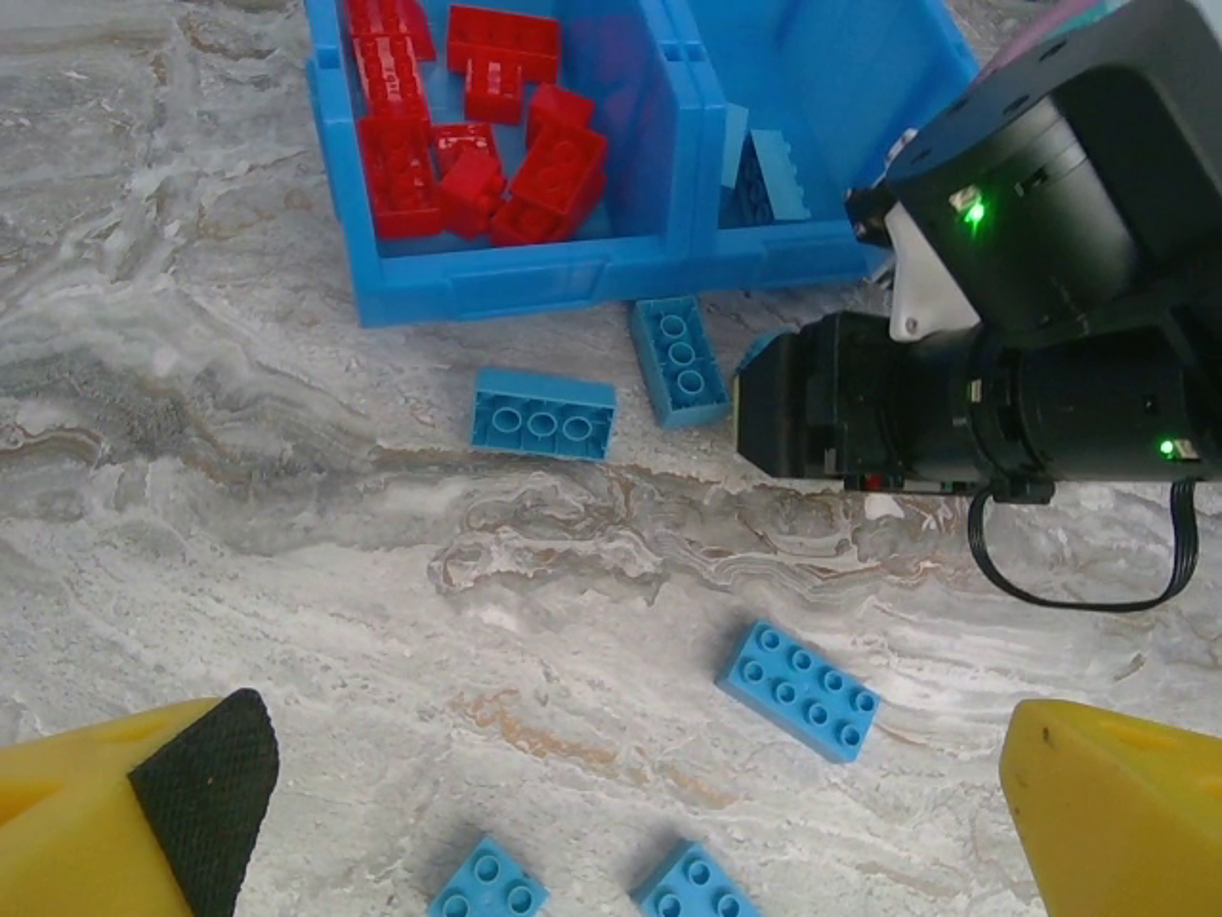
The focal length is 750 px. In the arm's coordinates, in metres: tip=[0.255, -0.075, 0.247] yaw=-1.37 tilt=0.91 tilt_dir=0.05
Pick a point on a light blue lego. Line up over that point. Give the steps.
Light blue lego: pixel (489, 887)
Going straight down, the gripper lands at: (522, 793)
Offset right in the picture ≈ -0.012 m
Offset up in the picture ≈ -0.032 m
Picture right, in the arm's axes = (cos(yaw), sin(yaw)) = (cos(-1.37), sin(-1.37)) = (0.199, -0.980)
Picture up, in the arm's axes = (-sin(yaw), cos(yaw)) = (0.980, 0.199)
Move = offset right · picture right + offset up · picture up = -0.012 · (0.199, -0.980) + (-0.032) · (0.980, 0.199) = (-0.034, 0.005) m
New position = tip + move = (0.255, -0.075) + (-0.034, 0.005) = (0.221, -0.070) m
Length of the move = √((-0.034)² + 0.005²) = 0.034 m
Lined up before moving (within 0.02 m)? 0.034 ≥ 0.02, so no
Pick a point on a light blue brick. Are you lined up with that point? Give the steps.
Light blue brick: pixel (684, 383)
Going straight down, the gripper lands at: (522, 793)
Offset right in the picture ≈ 0.068 m
Offset up in the picture ≈ 0.185 m
Picture right, in the arm's axes = (cos(yaw), sin(yaw)) = (cos(-1.37), sin(-1.37)) = (0.199, -0.980)
Picture up, in the arm's axes = (-sin(yaw), cos(yaw)) = (0.980, 0.199)
Move = offset right · picture right + offset up · picture up = 0.068 · (0.199, -0.980) + 0.185 · (0.980, 0.199) = (0.195, -0.030) m
New position = tip + move = (0.255, -0.075) + (0.195, -0.030) = (0.450, -0.105) m
Length of the move = √(0.195² + (-0.030)²) = 0.197 m
Lined up (within 0.02 m)? 0.197 ≥ 0.02, so no
